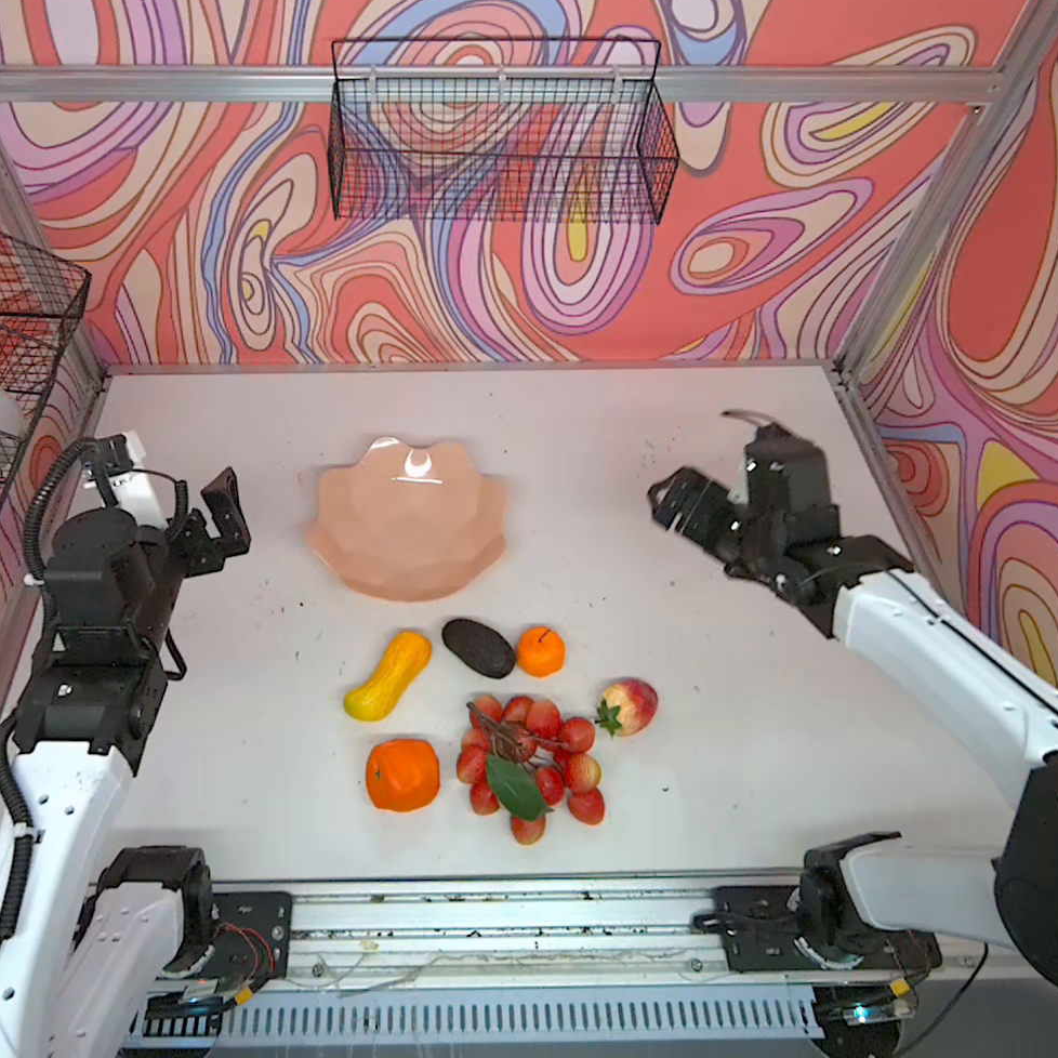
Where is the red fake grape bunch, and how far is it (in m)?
(523, 756), 0.822 m
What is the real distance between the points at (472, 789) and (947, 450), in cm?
76.8
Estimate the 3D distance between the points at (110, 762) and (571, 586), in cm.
62.1
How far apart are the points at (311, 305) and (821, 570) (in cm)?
82.1
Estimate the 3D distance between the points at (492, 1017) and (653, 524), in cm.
47.5
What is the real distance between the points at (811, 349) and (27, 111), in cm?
118.0
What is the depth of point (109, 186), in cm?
103.6
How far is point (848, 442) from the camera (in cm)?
115.9
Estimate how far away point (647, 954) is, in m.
0.74
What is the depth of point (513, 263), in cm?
115.4
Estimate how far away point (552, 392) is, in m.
1.24
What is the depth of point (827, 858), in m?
0.67
